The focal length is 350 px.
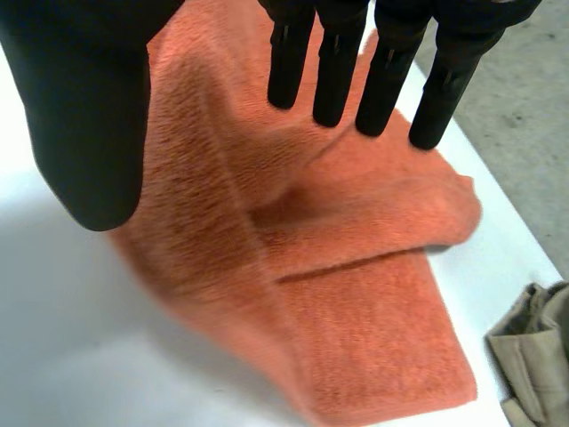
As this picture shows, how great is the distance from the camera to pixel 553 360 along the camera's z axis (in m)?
0.238
